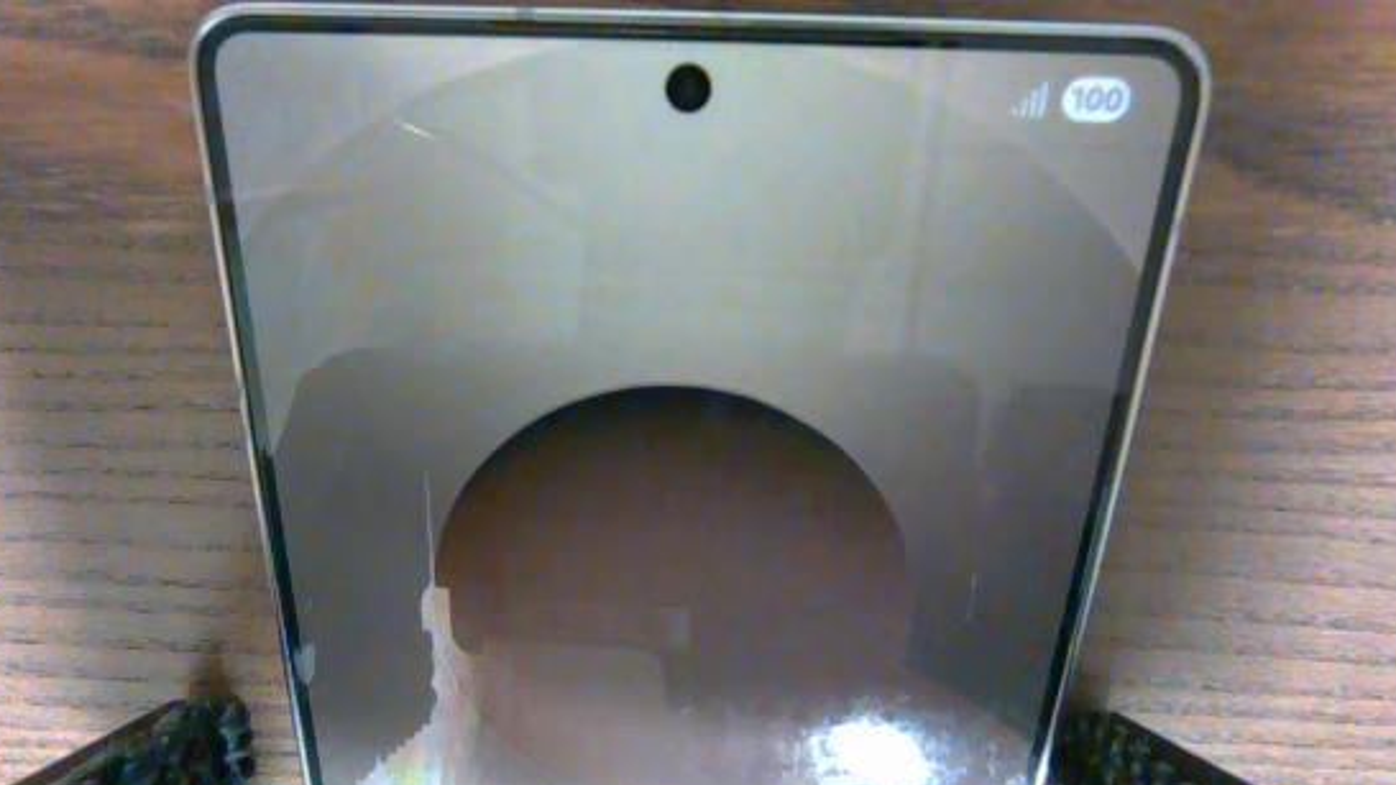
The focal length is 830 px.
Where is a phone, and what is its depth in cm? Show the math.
Position in the image: (696, 277)
Opposite edges: (251, 461), (1118, 466)
Apparent span = √((1118 - 251)² + (466 - 461)²) = 867 px
True span ≈ 8.5 cm
Distance = focal length × true span / apparent span = 830 × 8.5 / 867 = 8.1 cm
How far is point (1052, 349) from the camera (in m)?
0.077
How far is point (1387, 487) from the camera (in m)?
0.084
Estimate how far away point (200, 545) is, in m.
0.088
